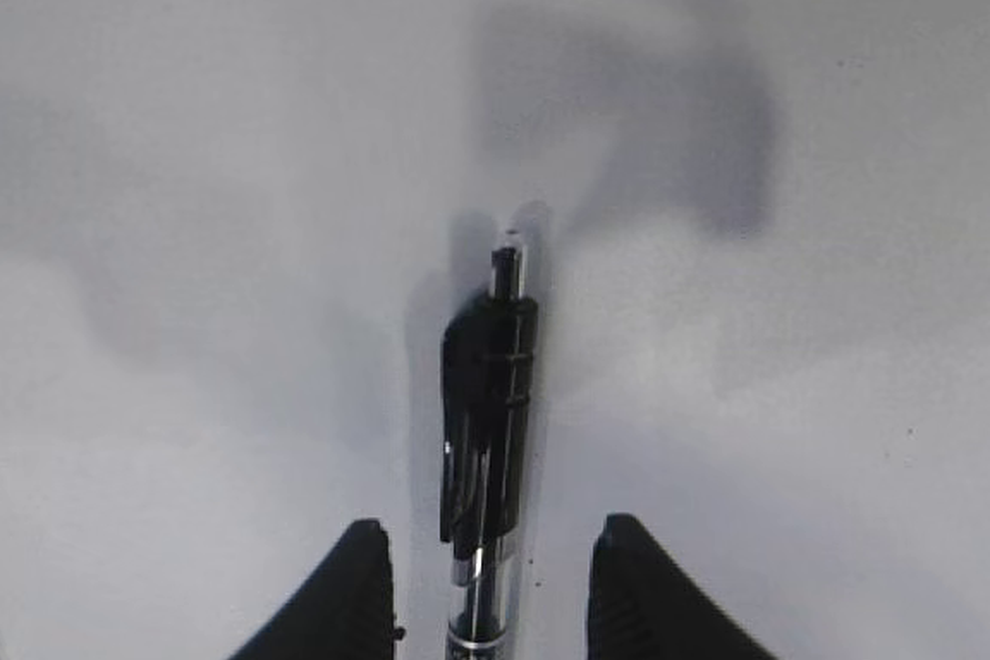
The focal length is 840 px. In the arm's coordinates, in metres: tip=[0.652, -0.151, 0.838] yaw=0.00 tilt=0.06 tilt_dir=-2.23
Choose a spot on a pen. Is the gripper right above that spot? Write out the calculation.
Pen: at (488, 337)
Where the gripper would land: (489, 441)
Error right in the picture ≈ 0.000 m
Error up in the picture ≈ 0.019 m
Picture right, in the arm's axes = (cos(yaw), sin(yaw)) = (cos(0.00), sin(0.00)) = (1.000, 0.000)
Picture up, in the arm's axes = (-sin(yaw), cos(yaw)) = (0.000, 1.000)
Move = error right × picture right + error up × picture up = 0.000 × (1.000, 0.000) + 0.019 × (0.000, 1.000) = (0.000, 0.019) m
Goal = tip + move = (0.652, -0.151) + (0.000, 0.019) = (0.652, -0.132) m
Length of the move = √(0.000² + 0.019²) = 0.019 m
Lined up (within 0.02 m)? 0.019 < 0.02, so yes
